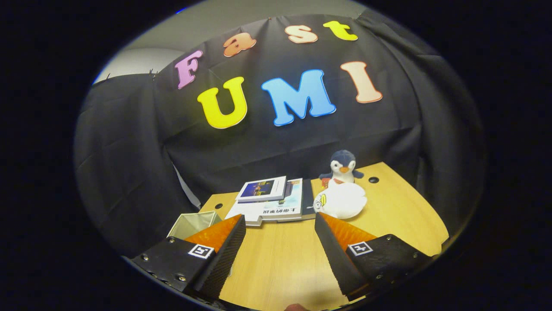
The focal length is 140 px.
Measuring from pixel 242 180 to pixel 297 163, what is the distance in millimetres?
408

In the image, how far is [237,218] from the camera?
0.140m

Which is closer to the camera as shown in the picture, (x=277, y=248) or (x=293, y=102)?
(x=277, y=248)

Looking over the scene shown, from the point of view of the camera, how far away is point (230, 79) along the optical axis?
0.689 meters

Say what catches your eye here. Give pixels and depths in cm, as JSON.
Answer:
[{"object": "wooden table", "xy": [280, 264], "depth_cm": 33.7}, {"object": "penguin plush", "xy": [343, 166], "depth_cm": 49.8}, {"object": "white plush toy", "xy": [342, 200], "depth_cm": 42.5}]

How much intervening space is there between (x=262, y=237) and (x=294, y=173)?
19.48 inches

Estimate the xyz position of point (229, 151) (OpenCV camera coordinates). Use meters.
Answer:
(-0.327, -0.068, 0.879)

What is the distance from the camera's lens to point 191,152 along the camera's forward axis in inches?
36.31

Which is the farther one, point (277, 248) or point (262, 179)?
point (262, 179)

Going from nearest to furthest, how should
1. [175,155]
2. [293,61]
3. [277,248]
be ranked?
[277,248] < [293,61] < [175,155]

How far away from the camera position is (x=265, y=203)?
1.926ft

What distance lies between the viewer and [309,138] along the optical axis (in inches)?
30.18

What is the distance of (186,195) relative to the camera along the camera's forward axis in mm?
1038

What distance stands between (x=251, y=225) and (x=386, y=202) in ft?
1.813

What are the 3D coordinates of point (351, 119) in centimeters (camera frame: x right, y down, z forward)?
(39.3, -25.9, 67.7)

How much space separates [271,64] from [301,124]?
0.453 m

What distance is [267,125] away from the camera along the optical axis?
0.778m

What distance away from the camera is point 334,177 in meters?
0.541
